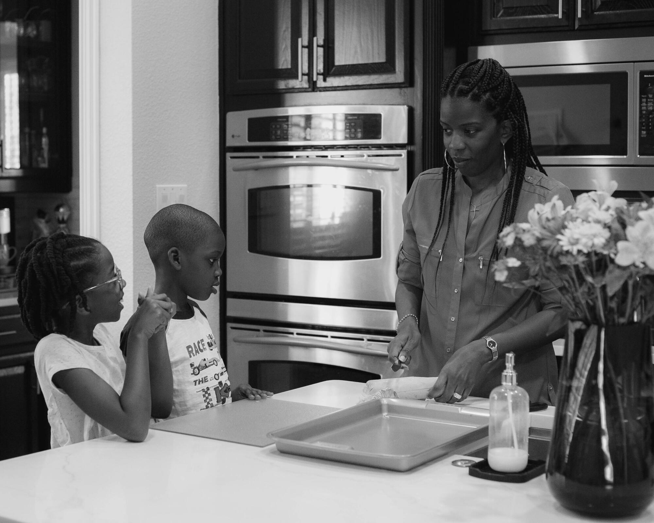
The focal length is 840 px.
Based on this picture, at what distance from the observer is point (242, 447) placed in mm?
1342

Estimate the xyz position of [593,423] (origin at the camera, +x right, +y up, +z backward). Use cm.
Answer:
(32, -20, -101)

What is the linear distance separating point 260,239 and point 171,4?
87 centimetres

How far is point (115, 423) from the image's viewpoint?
4.54 feet

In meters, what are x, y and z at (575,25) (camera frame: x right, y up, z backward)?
(0.78, 0.74, -2.61)

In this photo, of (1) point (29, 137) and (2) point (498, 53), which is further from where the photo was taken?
(1) point (29, 137)

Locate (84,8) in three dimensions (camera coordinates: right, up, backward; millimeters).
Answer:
(-799, 836, -2756)

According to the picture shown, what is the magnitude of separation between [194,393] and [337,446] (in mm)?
512

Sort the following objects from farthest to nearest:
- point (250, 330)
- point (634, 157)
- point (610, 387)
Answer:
point (250, 330)
point (634, 157)
point (610, 387)

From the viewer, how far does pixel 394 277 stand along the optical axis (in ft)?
8.96

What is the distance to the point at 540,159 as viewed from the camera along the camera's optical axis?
2.67 m

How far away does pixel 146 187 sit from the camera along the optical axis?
279 cm

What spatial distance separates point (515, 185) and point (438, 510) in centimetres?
92

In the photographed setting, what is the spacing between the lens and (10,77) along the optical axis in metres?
3.46

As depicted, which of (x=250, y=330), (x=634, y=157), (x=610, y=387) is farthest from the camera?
(x=250, y=330)

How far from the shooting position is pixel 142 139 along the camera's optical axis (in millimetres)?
2770

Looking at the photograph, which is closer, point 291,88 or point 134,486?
point 134,486

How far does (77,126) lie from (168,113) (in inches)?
38.0

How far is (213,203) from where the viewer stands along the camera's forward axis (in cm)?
307

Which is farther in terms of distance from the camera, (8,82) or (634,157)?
(8,82)

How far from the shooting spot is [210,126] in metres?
3.06

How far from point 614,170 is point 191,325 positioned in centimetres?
148

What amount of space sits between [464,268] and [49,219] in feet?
8.31
